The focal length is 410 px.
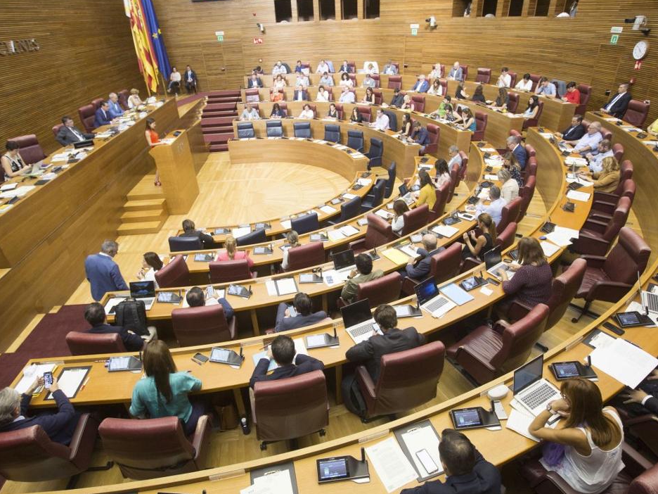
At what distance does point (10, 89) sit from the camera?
8.81 m

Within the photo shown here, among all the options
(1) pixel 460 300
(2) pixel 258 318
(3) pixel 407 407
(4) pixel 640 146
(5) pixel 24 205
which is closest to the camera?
(3) pixel 407 407

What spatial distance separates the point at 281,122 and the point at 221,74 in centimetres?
601

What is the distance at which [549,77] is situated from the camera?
1153cm

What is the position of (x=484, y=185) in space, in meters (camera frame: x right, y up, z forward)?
(2.68, 1.06, 6.97)

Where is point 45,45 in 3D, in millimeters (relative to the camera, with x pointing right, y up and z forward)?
(-6808, 4839, 9895)

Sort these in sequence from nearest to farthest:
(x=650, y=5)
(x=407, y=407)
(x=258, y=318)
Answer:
(x=407, y=407)
(x=258, y=318)
(x=650, y=5)

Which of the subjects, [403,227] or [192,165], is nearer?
[403,227]

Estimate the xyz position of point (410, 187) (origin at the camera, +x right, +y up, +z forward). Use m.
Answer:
(1.51, 1.10, 7.51)

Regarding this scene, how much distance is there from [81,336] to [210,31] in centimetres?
1548

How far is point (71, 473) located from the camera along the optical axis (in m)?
3.28

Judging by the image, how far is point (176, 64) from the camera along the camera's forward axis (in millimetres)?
16484

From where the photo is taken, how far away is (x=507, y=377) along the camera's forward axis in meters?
3.16

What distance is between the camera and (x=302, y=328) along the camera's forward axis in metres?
3.95

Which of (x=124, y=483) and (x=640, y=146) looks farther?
(x=640, y=146)

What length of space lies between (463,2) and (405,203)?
11.1 m

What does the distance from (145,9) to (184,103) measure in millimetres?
3481

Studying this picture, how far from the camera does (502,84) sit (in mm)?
11718

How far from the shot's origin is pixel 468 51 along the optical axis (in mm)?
13561

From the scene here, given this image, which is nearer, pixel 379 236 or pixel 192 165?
pixel 379 236

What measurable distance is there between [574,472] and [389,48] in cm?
1596

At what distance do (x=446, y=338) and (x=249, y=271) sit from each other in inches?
103

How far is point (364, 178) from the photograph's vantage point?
8.98 m
